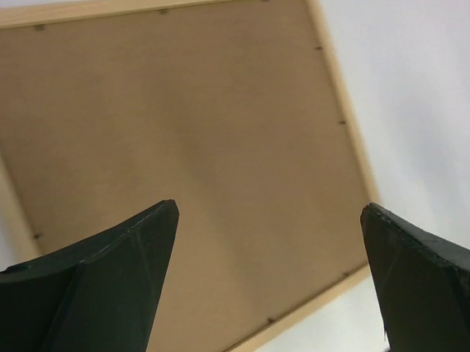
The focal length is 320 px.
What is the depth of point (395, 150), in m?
0.498
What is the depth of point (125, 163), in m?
0.330
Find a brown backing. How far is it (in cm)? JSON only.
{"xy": [203, 107], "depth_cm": 36.8}
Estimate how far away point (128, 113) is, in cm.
33.3
